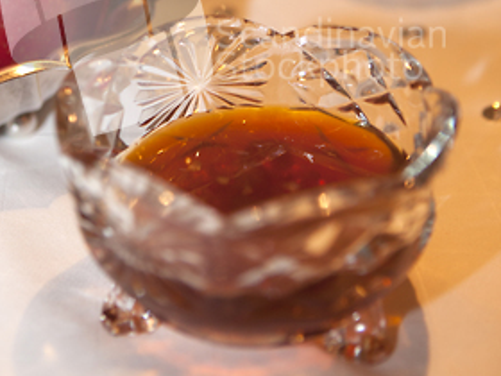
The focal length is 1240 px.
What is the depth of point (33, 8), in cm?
54.2
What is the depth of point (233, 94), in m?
0.504
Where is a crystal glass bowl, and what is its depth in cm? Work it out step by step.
Position in the image: (272, 237)
Edge pixels: (61, 158), (430, 208)
Span in pixels = sqrt((430 - 61)**2 + (208 - 158)**2) = 372 px
Physical span ~ 12.3 cm
Depth = focal length * physical span / span in pixels = 1240 * 12.3 / 372 = 41.0 cm
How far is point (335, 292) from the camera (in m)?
0.407
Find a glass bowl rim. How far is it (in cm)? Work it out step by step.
Position in the image: (285, 203)
Edge pixels: (77, 185), (453, 135)
Span in pixels = sqrt((453 - 77)**2 + (185 - 135)**2) = 379 px
Physical span ~ 12.0 cm
Depth = focal length * physical span / span in pixels = 1240 * 12.0 / 379 = 39.3 cm
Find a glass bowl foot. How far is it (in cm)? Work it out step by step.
Position in the image: (362, 337)
Edge pixels: (321, 346), (394, 330)
Span in pixels = sqrt((394 - 321)**2 + (346 - 330)**2) = 75 px
Physical span ~ 2.6 cm
Depth = focal length * physical span / span in pixels = 1240 * 2.6 / 75 = 43.0 cm
